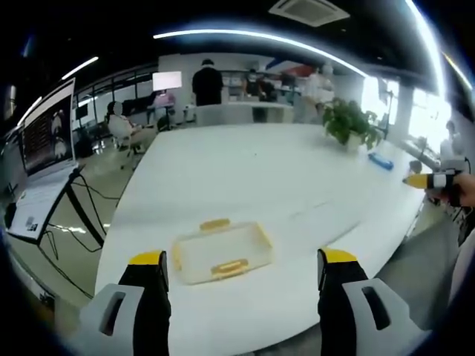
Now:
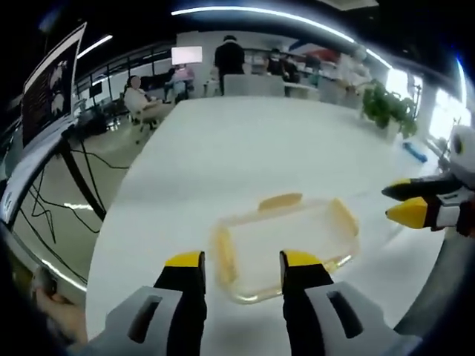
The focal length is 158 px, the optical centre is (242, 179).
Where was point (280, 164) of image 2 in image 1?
[227, 195]
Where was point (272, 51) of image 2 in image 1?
[249, 72]
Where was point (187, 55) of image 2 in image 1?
[167, 80]
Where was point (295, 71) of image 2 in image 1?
[272, 90]
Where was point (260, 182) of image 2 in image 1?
[209, 210]
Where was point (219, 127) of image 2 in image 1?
[187, 163]
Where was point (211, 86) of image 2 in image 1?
[190, 111]
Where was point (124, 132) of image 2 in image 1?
[109, 155]
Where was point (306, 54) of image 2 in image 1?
[282, 72]
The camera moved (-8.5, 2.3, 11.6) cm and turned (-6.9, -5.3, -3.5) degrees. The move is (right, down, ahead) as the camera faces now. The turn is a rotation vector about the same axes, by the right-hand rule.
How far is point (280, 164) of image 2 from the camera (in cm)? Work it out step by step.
In image 1: (227, 195)
Lens distortion: small
Without the rotation = (227, 195) rotated by (6.9, 5.3, 3.5) degrees = (241, 175)
Parallax in x = 241 - 280 = -39 px
Pixels from centre = 241 - 242 = -1 px
Depth = (focal length * move right - pixels from centre * move ahead) / parallax = (158 * (-8.5) - (-1) * 11.6) / (-39) = (-1343 - (-11.6)) / (-39) = -1331.4 / (-39) = 34.1 cm
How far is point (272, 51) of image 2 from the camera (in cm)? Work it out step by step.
In image 1: (249, 72)
Lens distortion: too large to triangulate
Depth by eye: about 321.1 cm
